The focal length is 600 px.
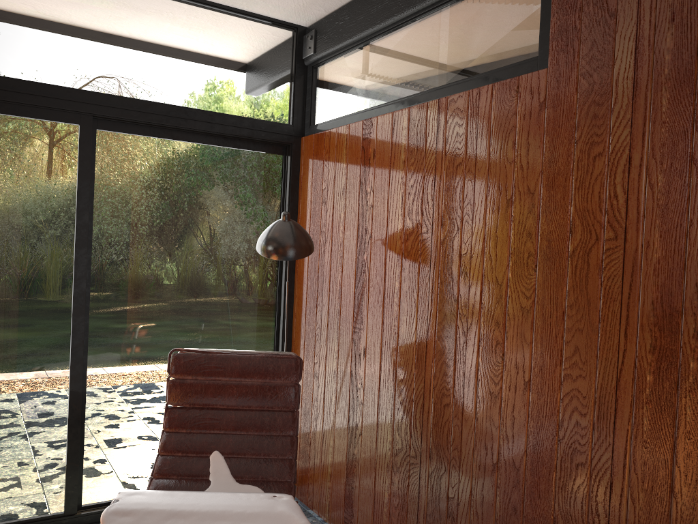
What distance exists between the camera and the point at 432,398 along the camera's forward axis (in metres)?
2.36

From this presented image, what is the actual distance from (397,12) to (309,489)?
237 centimetres

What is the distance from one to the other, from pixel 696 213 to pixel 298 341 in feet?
7.25

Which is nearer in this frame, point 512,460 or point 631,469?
point 631,469

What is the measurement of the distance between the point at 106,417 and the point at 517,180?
7.28 ft

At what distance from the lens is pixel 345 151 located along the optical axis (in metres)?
2.95

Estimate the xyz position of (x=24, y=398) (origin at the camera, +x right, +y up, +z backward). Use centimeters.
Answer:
(-145, -61, -271)

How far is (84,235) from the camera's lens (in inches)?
110

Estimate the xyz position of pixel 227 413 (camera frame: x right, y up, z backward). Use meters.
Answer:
(-0.53, -0.66, -2.61)

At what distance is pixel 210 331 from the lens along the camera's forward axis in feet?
10.5

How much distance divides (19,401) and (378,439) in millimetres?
1607

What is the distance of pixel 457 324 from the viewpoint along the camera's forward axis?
2.25m

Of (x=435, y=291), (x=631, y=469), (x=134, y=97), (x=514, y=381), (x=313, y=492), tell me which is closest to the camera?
(x=631, y=469)

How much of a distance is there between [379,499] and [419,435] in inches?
17.0

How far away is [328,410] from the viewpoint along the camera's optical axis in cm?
302

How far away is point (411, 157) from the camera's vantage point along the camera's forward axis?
8.24 ft

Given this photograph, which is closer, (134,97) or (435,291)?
(435,291)

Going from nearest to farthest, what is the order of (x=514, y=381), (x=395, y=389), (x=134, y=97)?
(x=514, y=381), (x=395, y=389), (x=134, y=97)

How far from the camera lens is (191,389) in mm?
2610

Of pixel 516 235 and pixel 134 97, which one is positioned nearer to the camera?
pixel 516 235

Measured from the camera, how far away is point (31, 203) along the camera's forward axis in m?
2.69

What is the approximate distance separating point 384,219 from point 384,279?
0.87 feet

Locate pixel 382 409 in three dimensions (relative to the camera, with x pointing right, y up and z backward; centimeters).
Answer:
(14, -64, -264)
